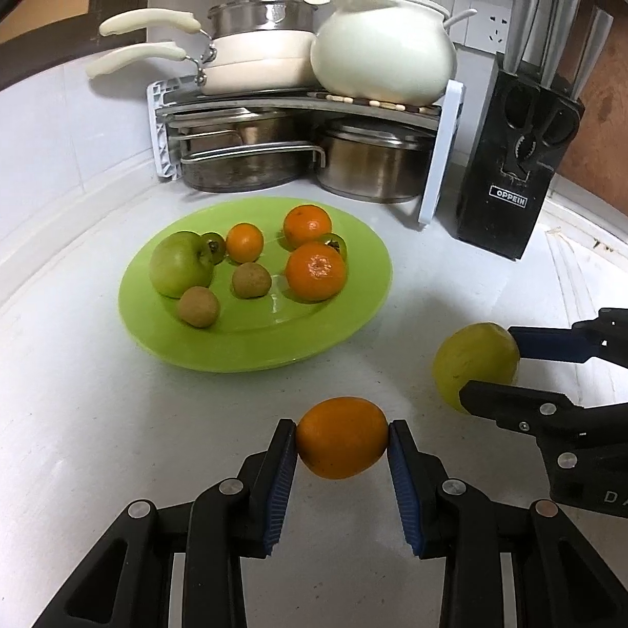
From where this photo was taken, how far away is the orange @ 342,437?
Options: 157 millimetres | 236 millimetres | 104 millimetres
104 millimetres

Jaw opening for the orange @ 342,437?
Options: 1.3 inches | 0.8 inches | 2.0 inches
1.3 inches

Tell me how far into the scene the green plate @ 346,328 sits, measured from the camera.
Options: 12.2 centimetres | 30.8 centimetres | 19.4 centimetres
19.4 centimetres

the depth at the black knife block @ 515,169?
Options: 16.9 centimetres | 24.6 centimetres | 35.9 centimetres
24.6 centimetres

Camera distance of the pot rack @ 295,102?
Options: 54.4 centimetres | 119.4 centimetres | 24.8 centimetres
24.8 centimetres

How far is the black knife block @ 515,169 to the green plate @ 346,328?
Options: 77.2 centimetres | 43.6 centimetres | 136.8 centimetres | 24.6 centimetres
24.6 centimetres

